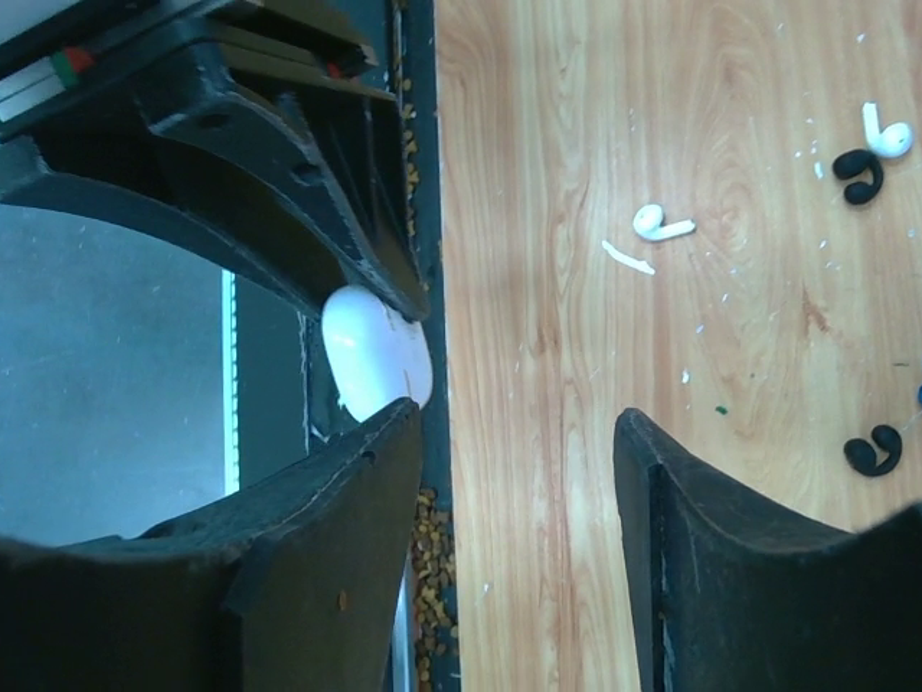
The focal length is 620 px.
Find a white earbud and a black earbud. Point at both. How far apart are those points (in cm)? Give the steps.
White earbud: pixel (891, 140), depth ~ 29.7 cm
Black earbud: pixel (857, 159), depth ~ 30.0 cm
Difference in the image plane ~ 1.7 cm
Depth difference = 30.0 - 29.7 = 0.3 cm
Distance = sqrt(difference in the image plane**2 + depth difference**2) = sqrt(1.7**2 + 0.3**2) = 1.7 cm
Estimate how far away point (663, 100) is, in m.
0.340
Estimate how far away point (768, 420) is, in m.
0.315
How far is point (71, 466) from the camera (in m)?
0.446
